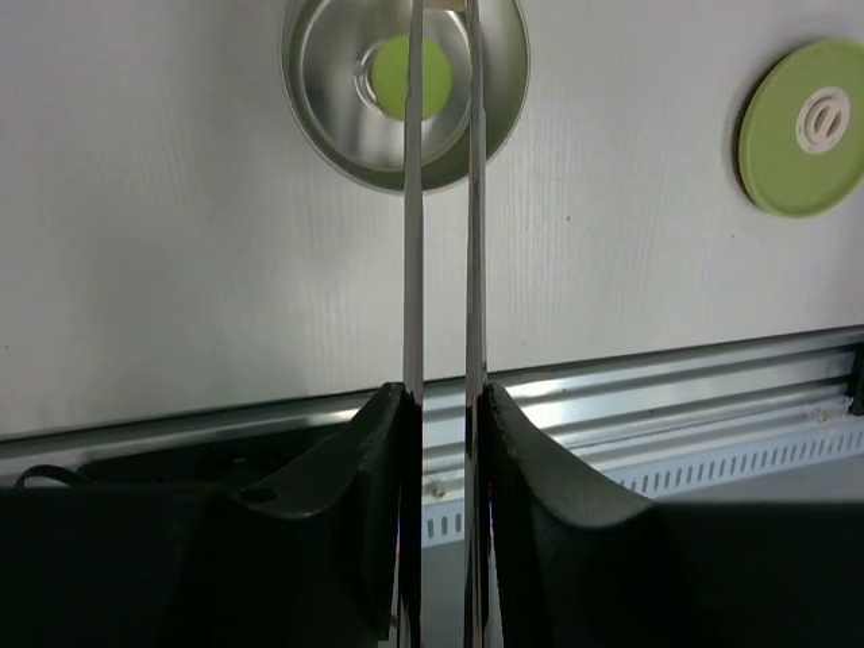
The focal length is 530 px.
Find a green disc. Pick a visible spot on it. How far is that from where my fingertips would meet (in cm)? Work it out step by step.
Where the fingertips would meet: at (442, 392), depth ~ 14.9 cm
Green disc: at (802, 128), depth ~ 35.9 cm
Ahead = object depth - fingertip depth = 35.9 - 14.9 = 21.0 cm
Right of the fingertips ~ 25.0 cm
Down from the fingertips ~ -15.4 cm
Total distance = sqrt(ahead**2 + right**2 + down**2) = sqrt(21.0**2 + 25.0**2 + (-15.4)**2) = 36.1 cm
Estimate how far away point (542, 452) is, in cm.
9.5
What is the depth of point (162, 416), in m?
0.331
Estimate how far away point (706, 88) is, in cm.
34.2
